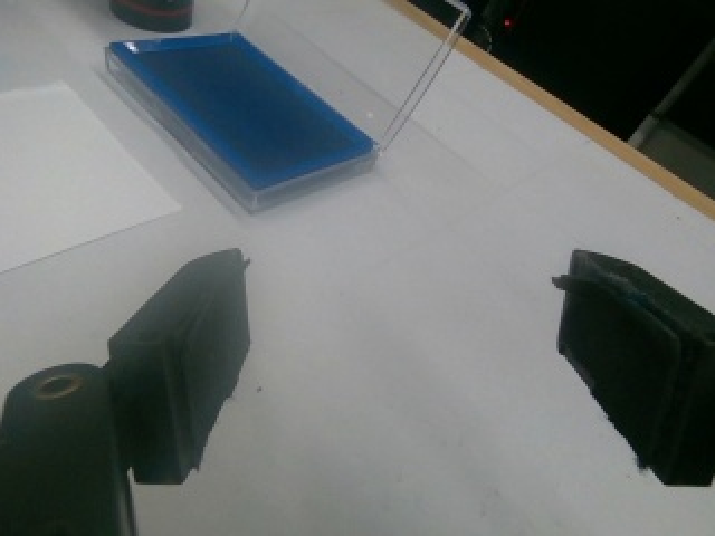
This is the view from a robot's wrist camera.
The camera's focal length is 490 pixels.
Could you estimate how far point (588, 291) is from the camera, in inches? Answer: 3.5 in
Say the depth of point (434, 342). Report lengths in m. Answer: 0.206 m
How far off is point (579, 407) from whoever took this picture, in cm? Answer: 20.4 cm
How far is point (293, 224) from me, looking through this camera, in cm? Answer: 23.2 cm
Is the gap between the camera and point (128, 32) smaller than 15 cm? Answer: no
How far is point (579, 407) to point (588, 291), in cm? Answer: 13.9 cm
